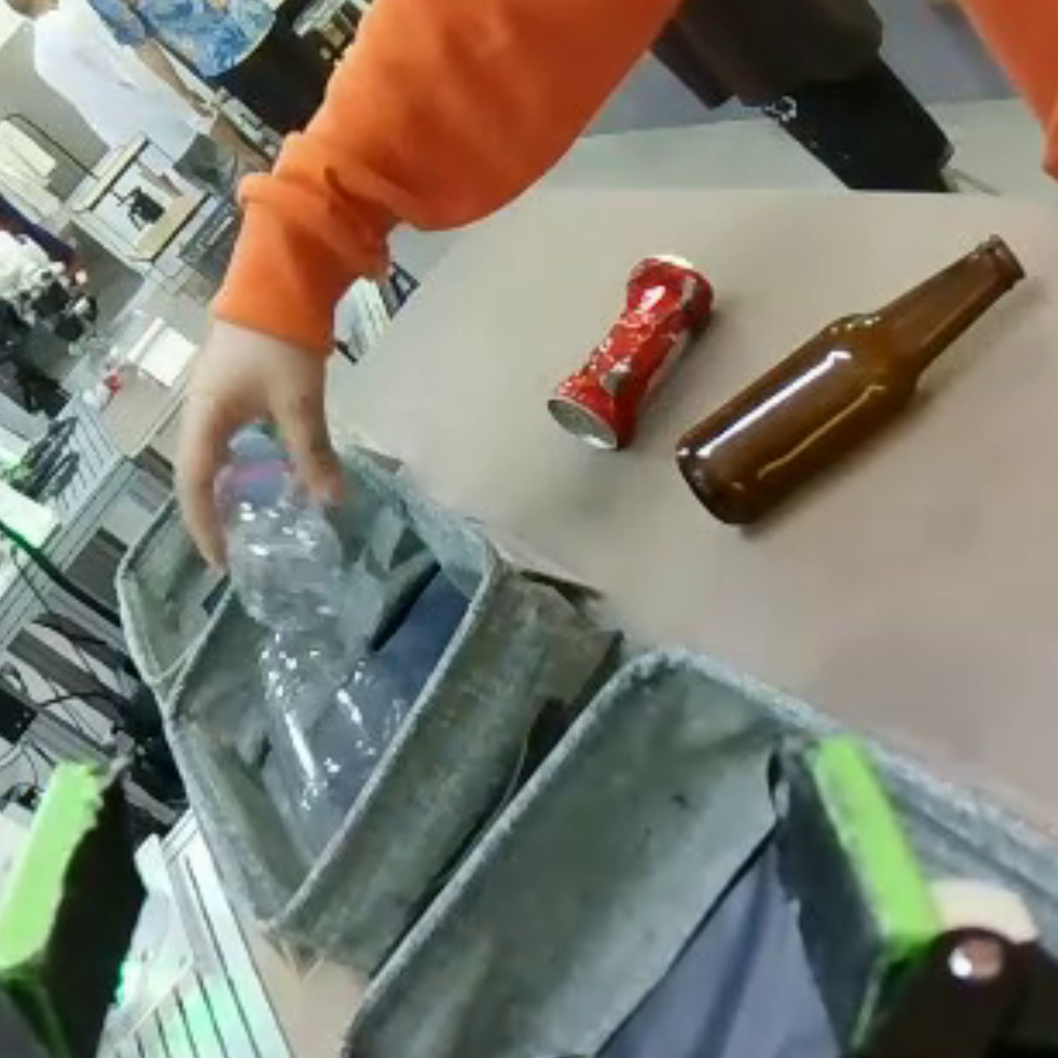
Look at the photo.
(1) If I pad the canvas so the brown bottle at pixel column 852, row 377 ends up centred, which side needs the extra padding, left or right?
Solution: right
(2) To set a sponge in the opposite half of the image from the brown bottle at pixel column 852, row 377, should the robot put it in the left or right half?
Solution: left
